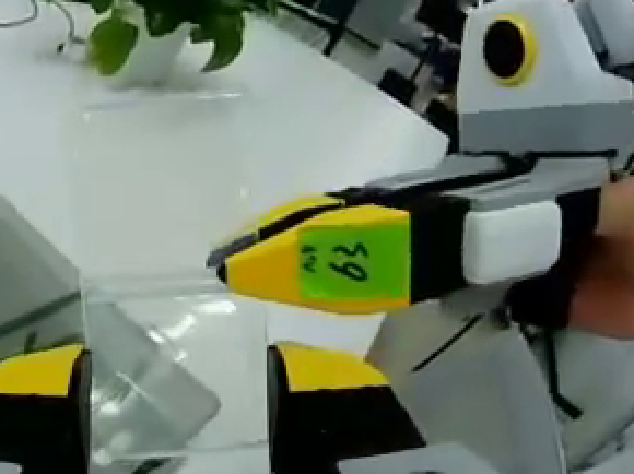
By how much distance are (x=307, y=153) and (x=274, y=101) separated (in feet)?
0.684

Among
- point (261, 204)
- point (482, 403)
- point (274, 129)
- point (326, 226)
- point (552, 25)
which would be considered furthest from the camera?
point (274, 129)

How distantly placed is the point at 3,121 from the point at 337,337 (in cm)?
42.3

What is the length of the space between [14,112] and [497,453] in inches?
22.10

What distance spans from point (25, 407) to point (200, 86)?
791 mm

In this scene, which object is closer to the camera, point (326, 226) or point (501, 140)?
point (326, 226)

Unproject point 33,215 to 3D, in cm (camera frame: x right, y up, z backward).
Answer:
(-23.9, 1.2, -34.0)

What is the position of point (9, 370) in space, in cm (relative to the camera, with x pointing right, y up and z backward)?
(-6.2, -3.2, -8.0)

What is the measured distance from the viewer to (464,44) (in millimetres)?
182

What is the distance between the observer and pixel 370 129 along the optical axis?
1.147 metres

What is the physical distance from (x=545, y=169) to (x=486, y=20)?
0.065 meters

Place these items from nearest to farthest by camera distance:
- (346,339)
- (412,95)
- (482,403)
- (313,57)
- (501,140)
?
(501,140), (482,403), (346,339), (313,57), (412,95)

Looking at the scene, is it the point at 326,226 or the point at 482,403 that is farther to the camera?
the point at 482,403

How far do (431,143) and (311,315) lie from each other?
1.109 meters

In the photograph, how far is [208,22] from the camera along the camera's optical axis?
23.29 inches

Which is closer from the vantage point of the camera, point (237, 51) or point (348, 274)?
point (348, 274)

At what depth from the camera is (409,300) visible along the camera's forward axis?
0.122 meters

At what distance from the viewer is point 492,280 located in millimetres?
125

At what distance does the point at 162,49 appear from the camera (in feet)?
2.076

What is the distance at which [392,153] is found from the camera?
42.48 inches

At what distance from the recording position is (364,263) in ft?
0.383

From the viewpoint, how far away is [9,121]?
0.407 meters

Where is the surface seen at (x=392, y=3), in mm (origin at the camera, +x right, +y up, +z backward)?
(1011, 2582, -4805)
